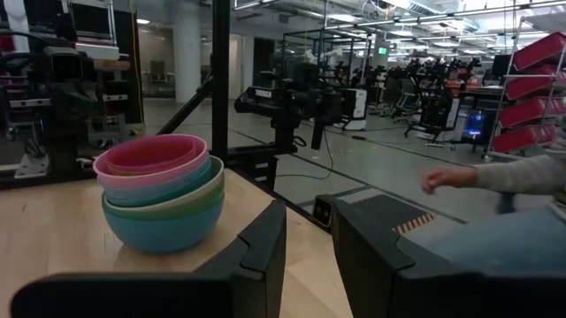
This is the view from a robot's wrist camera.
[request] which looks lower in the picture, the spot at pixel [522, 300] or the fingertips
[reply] The spot at pixel [522, 300] is lower in the picture.
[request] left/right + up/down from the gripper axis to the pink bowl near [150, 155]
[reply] It's 22.6 centimetres left and 9.0 centimetres down.
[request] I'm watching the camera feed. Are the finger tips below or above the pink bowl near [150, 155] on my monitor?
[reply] The finger tips appear below the pink bowl near [150, 155] in the image.
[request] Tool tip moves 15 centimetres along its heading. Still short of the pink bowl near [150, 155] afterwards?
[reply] yes
